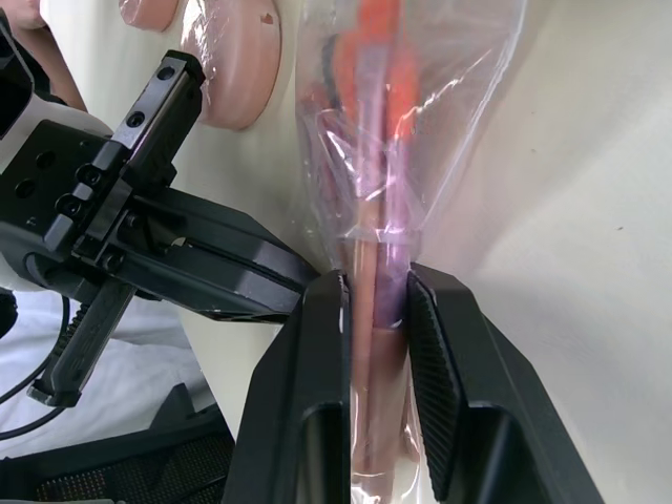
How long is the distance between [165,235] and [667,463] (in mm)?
123

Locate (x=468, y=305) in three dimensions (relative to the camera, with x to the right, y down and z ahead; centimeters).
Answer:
(2.6, 1.1, 8.0)

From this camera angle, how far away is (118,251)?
11.7cm

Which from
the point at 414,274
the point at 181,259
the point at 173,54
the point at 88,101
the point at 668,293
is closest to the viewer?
the point at 668,293

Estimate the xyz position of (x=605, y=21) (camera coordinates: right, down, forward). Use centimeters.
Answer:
(4.7, -3.9, 7.1)

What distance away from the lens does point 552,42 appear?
77 millimetres

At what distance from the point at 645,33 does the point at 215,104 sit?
0.132 meters

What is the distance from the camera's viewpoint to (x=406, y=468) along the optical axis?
96 mm

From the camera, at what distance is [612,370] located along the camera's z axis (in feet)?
0.234

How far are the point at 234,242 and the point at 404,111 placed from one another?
56mm

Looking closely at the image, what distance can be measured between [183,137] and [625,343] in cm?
13.9

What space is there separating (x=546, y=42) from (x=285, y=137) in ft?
0.265

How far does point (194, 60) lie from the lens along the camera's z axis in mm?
140

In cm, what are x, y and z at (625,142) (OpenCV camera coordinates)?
(5.0, -1.8, 7.0)

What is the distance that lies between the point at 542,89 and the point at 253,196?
10.1 centimetres

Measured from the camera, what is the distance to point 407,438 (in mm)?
95

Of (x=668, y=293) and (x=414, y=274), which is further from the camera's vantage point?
(x=414, y=274)

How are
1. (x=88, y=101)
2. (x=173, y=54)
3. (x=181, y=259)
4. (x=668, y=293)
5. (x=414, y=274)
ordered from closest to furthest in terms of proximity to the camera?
(x=668, y=293)
(x=414, y=274)
(x=181, y=259)
(x=173, y=54)
(x=88, y=101)

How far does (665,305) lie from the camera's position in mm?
66

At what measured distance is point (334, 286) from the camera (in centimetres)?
8.0

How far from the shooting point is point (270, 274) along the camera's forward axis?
0.109 m

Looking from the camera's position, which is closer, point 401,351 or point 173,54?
point 401,351
